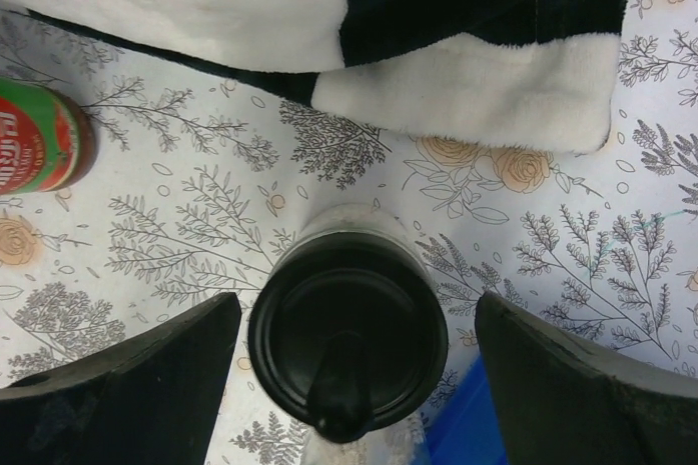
How far ahead of the fingertips, in the direction they point, is the red-lidded jar at (12, 145)? [cm]
5.9 cm.
Does the red-lidded jar at (12, 145) lie left or right of the jaws?
Left.
I need to center on the adjoining blue tray at (464, 435). Shift left or right?
Right.
